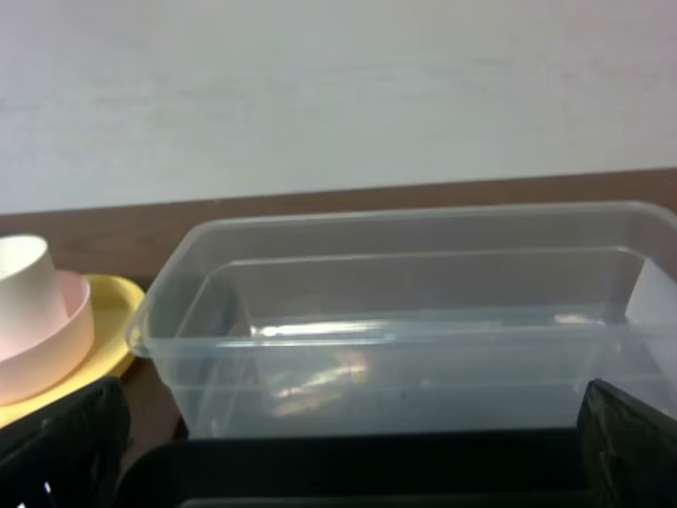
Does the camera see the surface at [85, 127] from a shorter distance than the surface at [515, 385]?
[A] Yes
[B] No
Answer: B
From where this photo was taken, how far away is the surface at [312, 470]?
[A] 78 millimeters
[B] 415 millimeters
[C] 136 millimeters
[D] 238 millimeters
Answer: D
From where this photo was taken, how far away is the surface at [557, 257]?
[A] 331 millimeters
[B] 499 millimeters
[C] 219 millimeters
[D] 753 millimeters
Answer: A
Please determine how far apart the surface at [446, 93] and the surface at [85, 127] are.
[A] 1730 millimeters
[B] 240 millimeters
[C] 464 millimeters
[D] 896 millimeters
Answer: C
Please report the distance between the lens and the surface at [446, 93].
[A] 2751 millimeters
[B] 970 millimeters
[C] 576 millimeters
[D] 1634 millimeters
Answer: C
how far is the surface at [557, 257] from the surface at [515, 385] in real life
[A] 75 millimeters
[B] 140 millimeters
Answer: B
